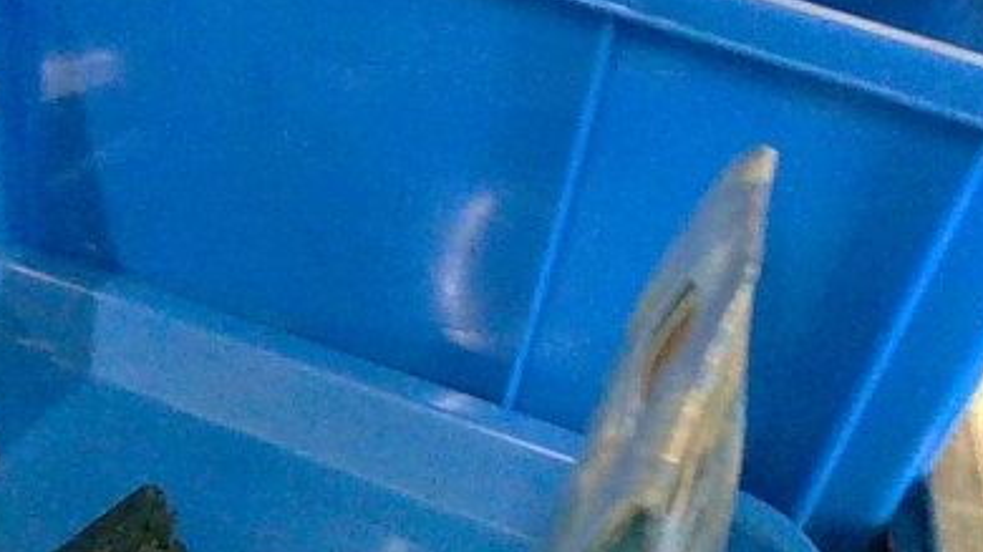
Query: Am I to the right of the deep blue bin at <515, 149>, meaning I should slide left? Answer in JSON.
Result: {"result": true}
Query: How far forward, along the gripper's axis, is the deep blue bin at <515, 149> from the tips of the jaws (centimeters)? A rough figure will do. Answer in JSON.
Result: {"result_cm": 19}
